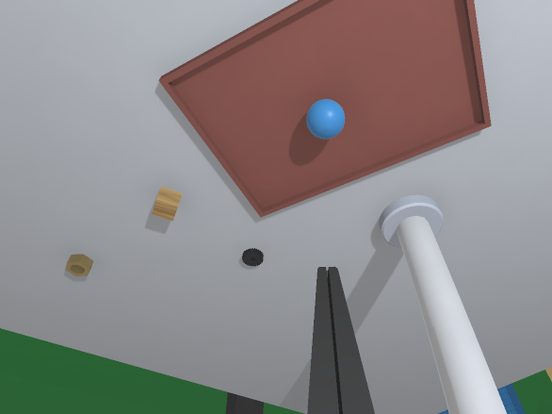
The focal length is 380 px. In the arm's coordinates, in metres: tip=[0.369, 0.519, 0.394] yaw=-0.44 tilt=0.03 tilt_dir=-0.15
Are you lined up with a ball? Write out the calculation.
Ball: at (325, 119)
Where the gripper would land: (296, 14)
Error right in the picture: about 0.029 m
Error up in the picture: about -0.090 m
Picture right, in the arm's axes = (cos(yaw), sin(yaw)) = (cos(-0.44), sin(-0.44)) = (0.905, -0.426)
Picture up, in the arm's axes = (-sin(yaw), cos(yaw)) = (0.426, 0.905)
Move = error right * picture right + error up * picture up = 0.029 * (0.905, -0.426) + (-0.090) * (0.426, 0.905) = (-0.012, -0.094) m
Target = tip + move = (0.369, 0.519) + (-0.012, -0.094) = (0.357, 0.425) m
Length of the move = sqrt((-0.012)^2 + (-0.094)^2) = 0.095 m
Lined up (within 0.02 m)? 0.095 >= 0.02, so no
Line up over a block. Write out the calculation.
Block: at (167, 203)
Where the gripper would land: (296, 14)
Error right in the picture: about -0.169 m
Error up in the picture: about -0.212 m
Picture right, in the arm's axes = (cos(yaw), sin(yaw)) = (cos(-0.44), sin(-0.44)) = (0.905, -0.426)
Picture up, in the arm's axes = (-sin(yaw), cos(yaw)) = (0.426, 0.905)
Move = error right * picture right + error up * picture up = -0.169 * (0.905, -0.426) + (-0.212) * (0.426, 0.905) = (-0.243, -0.120) m
Target = tip + move = (0.369, 0.519) + (-0.243, -0.120) = (0.126, 0.399) m
Length of the move = sqrt((-0.243)^2 + (-0.120)^2) = 0.271 m
Lined up before the move (within 0.02 m)? 0.271 >= 0.02, so no
